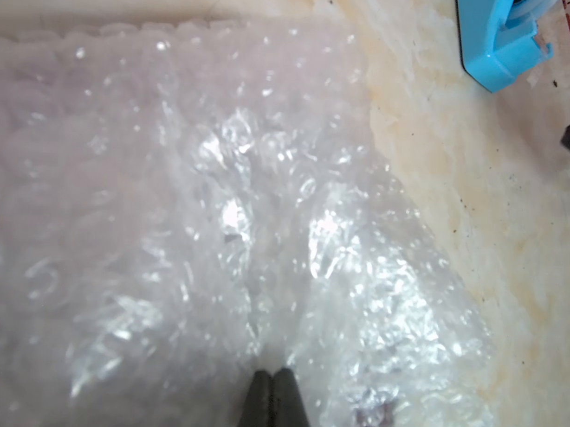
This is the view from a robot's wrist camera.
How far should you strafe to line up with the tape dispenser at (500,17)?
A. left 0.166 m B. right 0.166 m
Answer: B. right 0.166 m
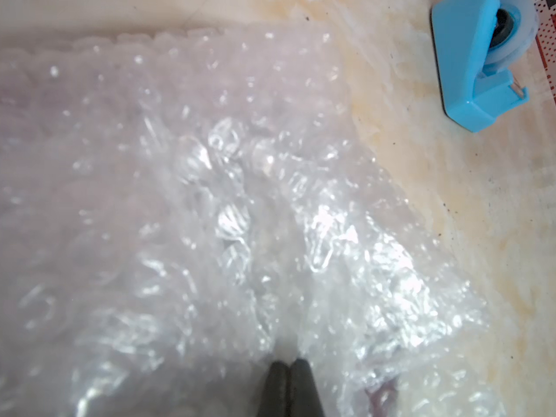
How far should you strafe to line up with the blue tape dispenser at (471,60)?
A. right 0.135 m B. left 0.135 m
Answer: A. right 0.135 m
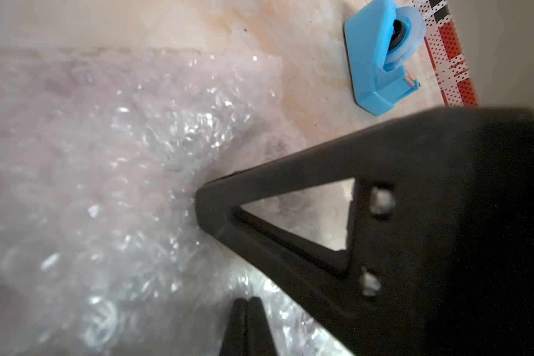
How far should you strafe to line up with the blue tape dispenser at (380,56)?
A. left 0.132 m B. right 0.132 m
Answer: B. right 0.132 m
